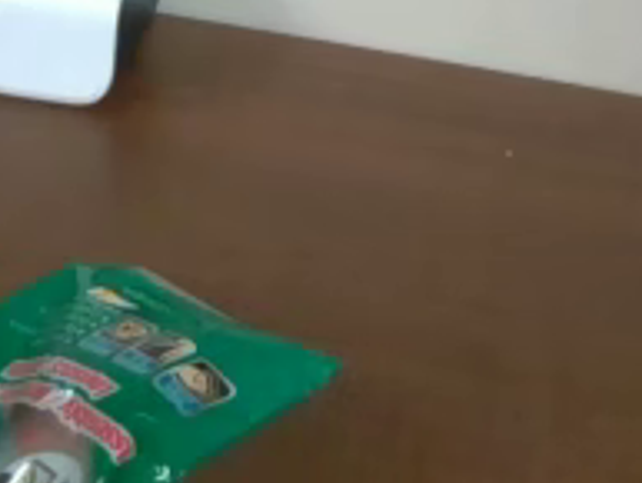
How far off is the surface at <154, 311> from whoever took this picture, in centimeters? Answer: approximately 33.5 cm
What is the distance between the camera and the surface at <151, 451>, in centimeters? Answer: approximately 28.6 cm
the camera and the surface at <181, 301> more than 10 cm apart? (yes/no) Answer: yes
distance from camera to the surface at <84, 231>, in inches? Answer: approximately 17.7 in
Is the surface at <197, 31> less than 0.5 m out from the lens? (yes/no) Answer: no
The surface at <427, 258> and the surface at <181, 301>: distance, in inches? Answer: approximately 5.9 in
